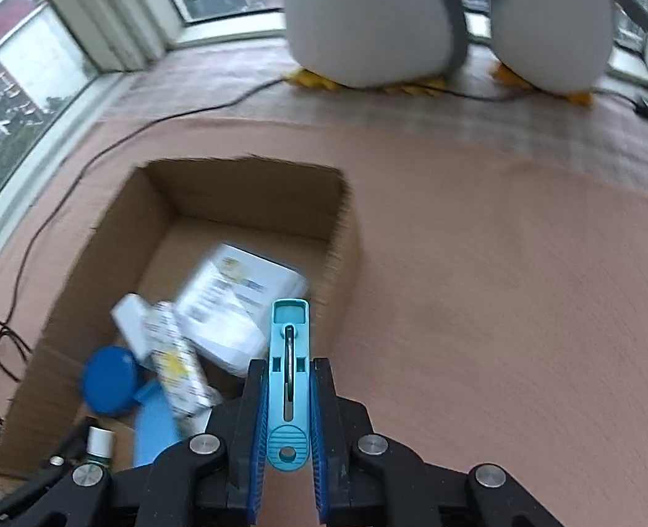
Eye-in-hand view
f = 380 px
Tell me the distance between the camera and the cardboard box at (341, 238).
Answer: It's roughly 18.2cm from the lens.
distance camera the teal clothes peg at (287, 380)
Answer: 10.4cm.
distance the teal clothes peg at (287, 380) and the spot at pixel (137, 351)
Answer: Around 14.0cm, point to point.
